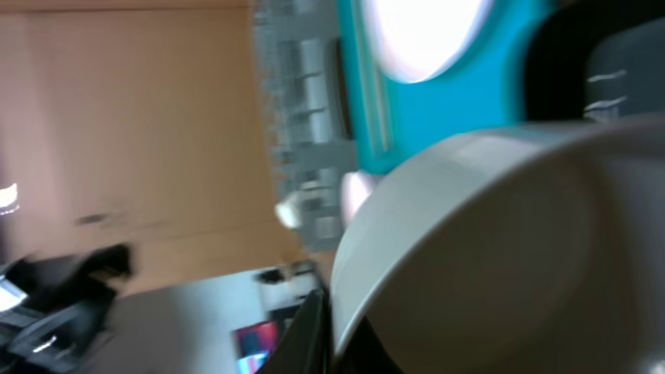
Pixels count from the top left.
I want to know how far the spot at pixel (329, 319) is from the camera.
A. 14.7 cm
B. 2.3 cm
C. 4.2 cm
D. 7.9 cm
D
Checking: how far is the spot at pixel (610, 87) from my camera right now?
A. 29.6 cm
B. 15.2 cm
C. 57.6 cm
B
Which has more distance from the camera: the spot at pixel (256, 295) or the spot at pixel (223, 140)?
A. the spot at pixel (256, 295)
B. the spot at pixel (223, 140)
A
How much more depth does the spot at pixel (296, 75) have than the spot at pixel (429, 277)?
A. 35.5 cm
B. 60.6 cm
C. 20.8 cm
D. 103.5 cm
A
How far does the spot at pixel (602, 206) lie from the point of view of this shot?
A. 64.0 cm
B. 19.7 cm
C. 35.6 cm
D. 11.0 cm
D
